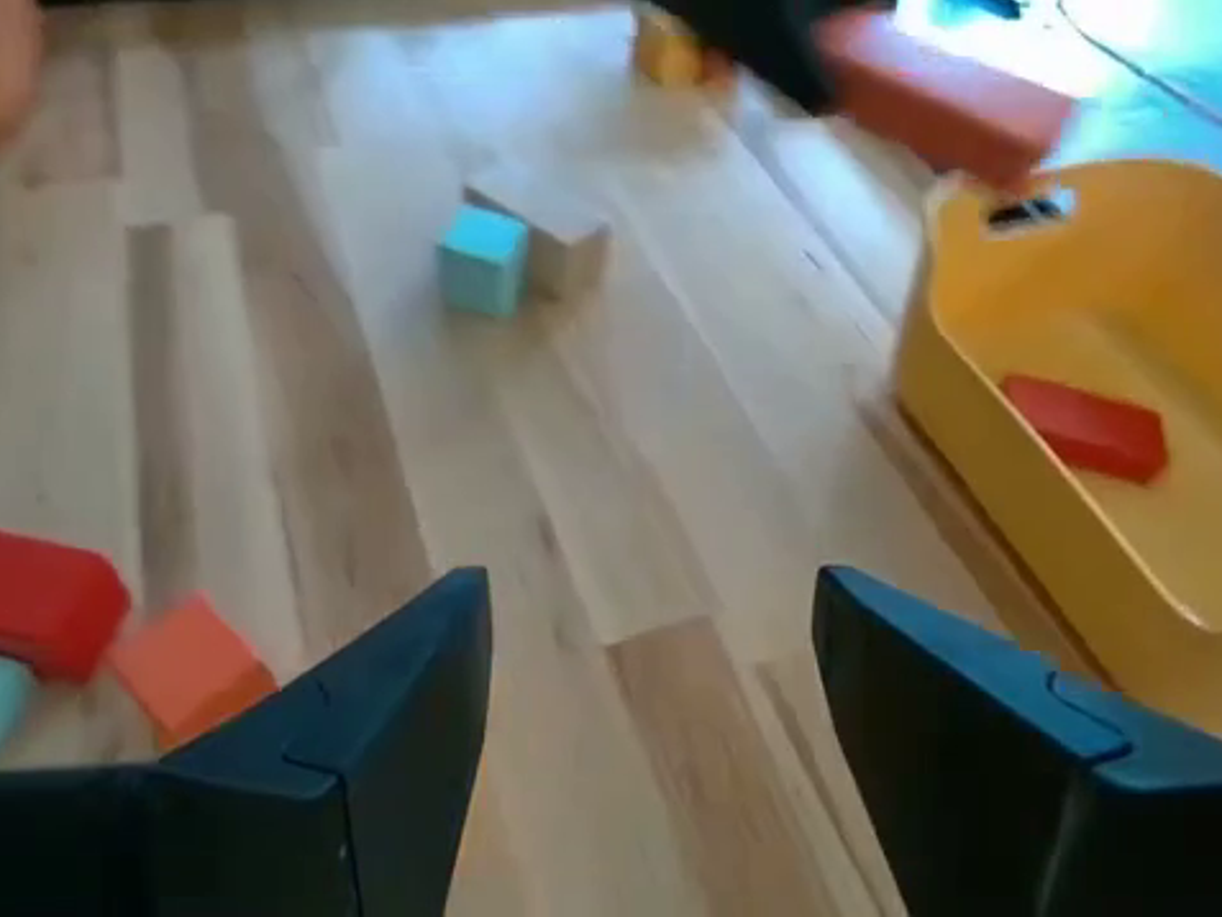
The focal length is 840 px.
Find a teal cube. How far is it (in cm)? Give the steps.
Pixel: (485, 239)
Edge pixels: (471, 312), (491, 211)
Span in pixels = √((491 − 471)² + (312 − 211)²) = 103 px
Actual span ≈ 4.2 cm
Depth = focal length × actual span ÷ span in pixels = 840 × 4.2 ÷ 103 = 34.3 cm
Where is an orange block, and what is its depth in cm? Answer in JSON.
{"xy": [190, 669], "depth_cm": 21.5}
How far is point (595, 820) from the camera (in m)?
0.229
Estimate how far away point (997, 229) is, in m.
0.337
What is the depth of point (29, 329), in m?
0.321
